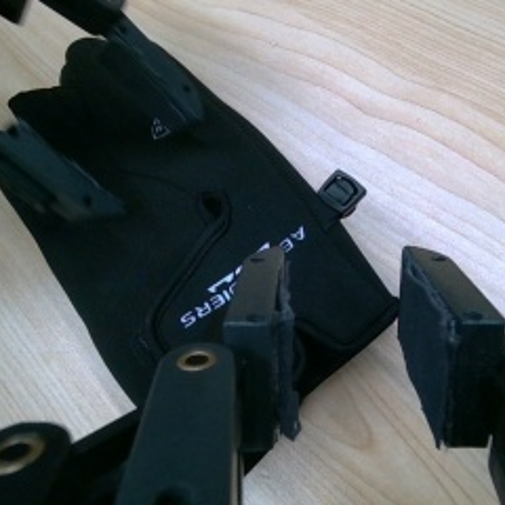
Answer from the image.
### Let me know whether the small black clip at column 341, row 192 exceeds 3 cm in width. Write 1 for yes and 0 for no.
0

